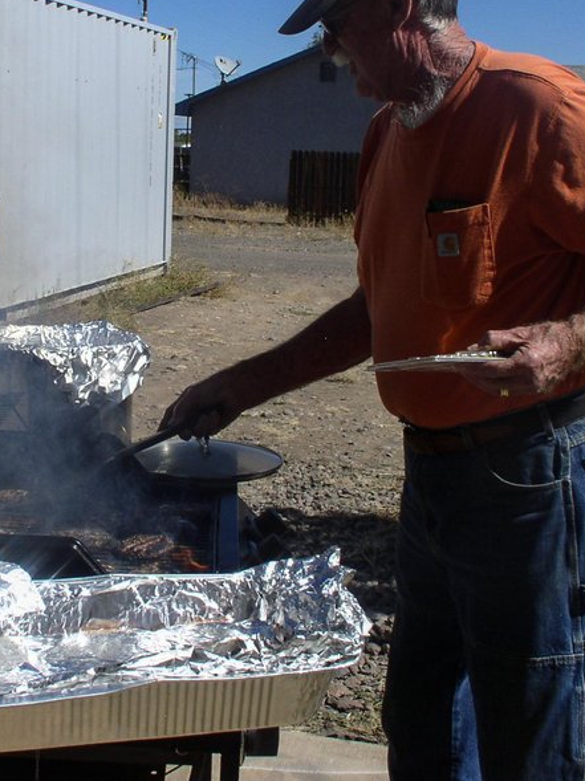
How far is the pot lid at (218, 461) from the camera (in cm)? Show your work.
Edge pixels: (134, 458), (284, 463)
Actual span ≈ 40.2 cm
Apparent span = √((284 − 134)² + (463 − 458)²) = 150 px
Focal length ≈ 1040 px
Depth = focal length × actual span / apparent span = 1040 × 40.2 / 150 = 278.7 cm
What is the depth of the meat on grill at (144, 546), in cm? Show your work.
Edge pixels: (121, 546), (175, 546)
Actual span ≈ 12.3 cm
Apparent span = 175 − 121 = 54 px
Depth = focal length × actual span / apparent span = 1040 × 12.3 / 54 = 236.9 cm
